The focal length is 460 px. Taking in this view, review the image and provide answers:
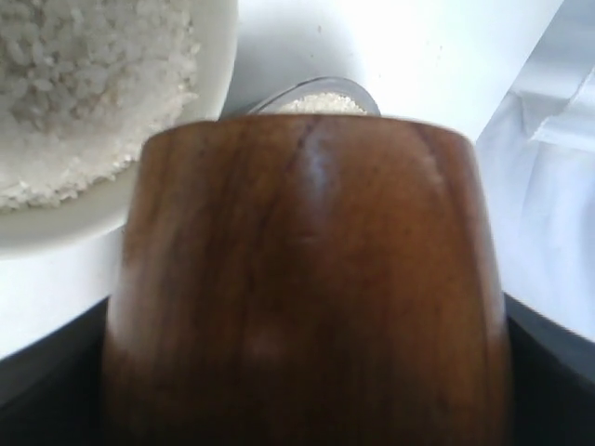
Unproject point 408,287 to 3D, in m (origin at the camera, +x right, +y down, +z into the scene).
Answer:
(0.017, 0.013, 0.070)

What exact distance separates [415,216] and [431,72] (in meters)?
0.421

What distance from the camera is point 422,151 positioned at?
0.255 feet

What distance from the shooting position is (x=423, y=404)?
0.067m

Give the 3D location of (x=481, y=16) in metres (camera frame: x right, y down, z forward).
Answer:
(0.197, -0.203, 0.498)

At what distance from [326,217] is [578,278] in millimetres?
864

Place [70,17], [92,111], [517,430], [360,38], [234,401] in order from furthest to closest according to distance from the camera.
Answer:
[360,38] → [92,111] → [70,17] → [517,430] → [234,401]

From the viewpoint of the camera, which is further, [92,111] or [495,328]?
[92,111]

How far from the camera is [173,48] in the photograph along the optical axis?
6.36 inches

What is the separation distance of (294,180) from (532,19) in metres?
0.719

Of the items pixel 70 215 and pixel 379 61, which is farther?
pixel 379 61

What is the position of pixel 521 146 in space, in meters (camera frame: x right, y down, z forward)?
(0.437, -0.114, 0.903)

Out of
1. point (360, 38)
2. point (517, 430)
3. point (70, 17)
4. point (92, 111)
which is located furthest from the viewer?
point (360, 38)

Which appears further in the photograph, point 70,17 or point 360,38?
point 360,38

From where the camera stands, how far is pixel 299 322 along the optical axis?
0.218 feet

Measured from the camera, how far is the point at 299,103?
24.5 centimetres

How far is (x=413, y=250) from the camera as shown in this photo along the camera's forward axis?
7.2cm

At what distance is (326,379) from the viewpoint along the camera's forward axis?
65 mm

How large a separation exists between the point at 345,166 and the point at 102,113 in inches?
4.14

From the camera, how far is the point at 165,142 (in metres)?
0.080

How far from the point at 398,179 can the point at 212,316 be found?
3.6cm

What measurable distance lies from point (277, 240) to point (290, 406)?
23 mm

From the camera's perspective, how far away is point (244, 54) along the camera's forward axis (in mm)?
251
